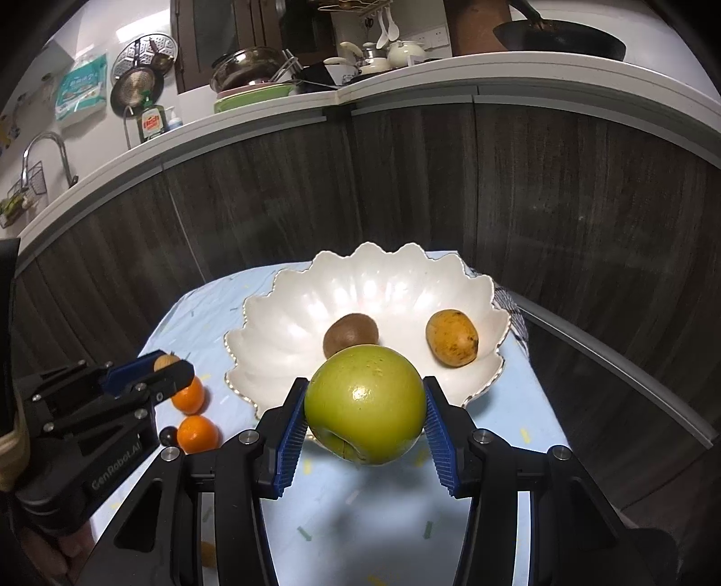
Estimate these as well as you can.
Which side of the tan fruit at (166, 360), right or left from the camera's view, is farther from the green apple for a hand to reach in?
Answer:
left
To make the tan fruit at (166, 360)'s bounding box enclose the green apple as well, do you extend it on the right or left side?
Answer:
right
